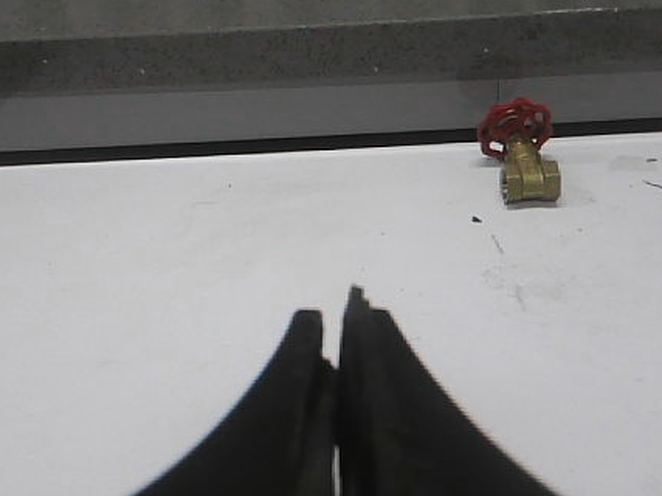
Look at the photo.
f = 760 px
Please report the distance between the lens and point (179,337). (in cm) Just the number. 39.5
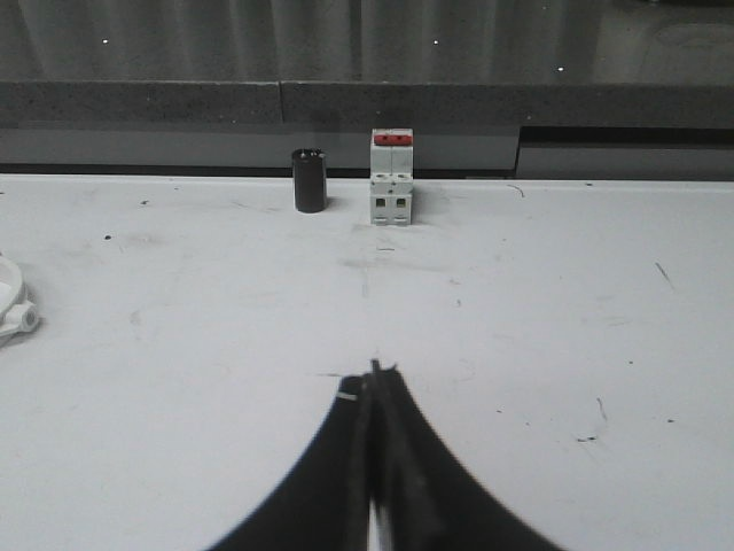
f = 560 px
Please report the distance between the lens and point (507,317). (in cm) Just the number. 38.4
